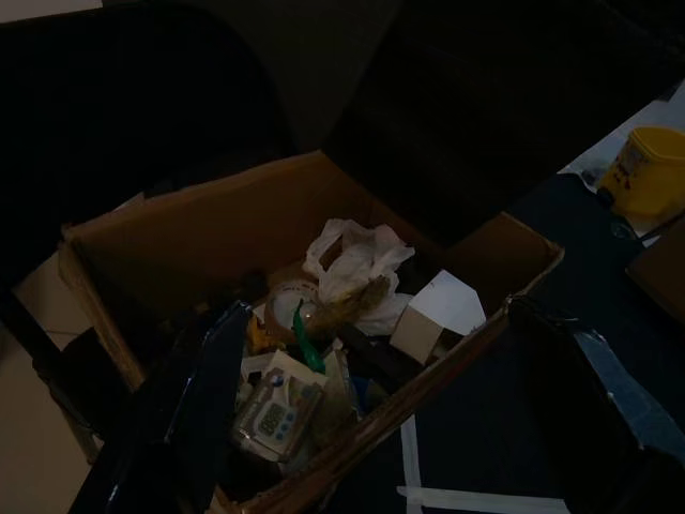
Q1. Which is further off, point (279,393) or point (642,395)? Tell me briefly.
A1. Probably point (279,393).

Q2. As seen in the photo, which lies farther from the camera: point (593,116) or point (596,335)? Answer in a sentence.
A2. It's point (593,116).

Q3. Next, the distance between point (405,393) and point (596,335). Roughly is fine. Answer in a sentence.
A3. That's roughly 327 millimetres.

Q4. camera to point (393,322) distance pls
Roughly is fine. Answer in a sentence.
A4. It's roughly 528 millimetres from the lens.

